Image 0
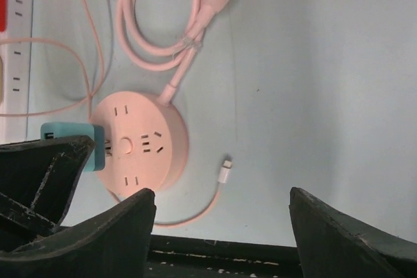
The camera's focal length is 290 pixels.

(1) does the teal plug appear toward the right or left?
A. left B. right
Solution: A
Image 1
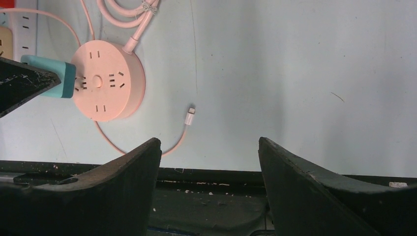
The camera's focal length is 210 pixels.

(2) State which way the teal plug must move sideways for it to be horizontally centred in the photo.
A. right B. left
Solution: A
